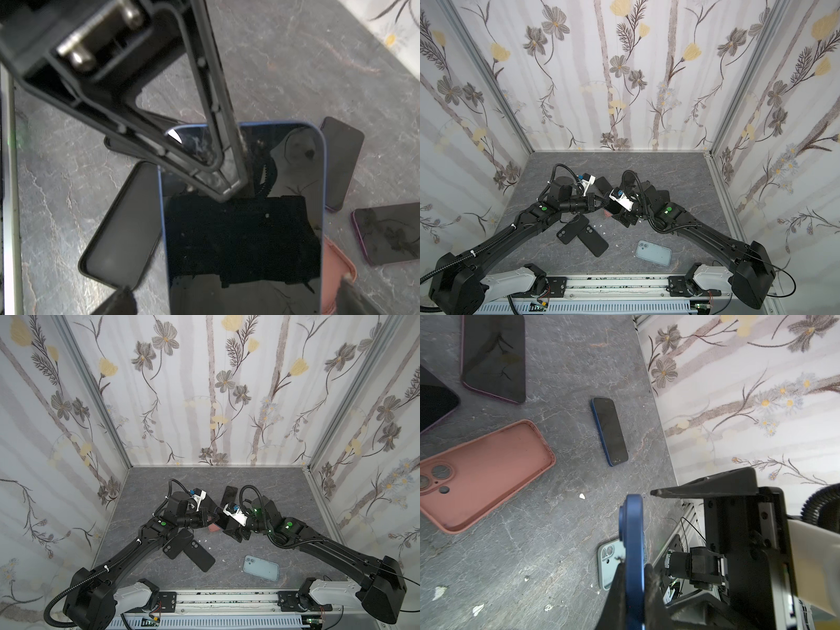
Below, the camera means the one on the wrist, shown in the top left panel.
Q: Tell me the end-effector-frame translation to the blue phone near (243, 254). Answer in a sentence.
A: The displacement from the fingertips to the blue phone near (243, 254) in the end-effector frame is 0.6 centimetres right, 0.9 centimetres up and 1.4 centimetres forward.
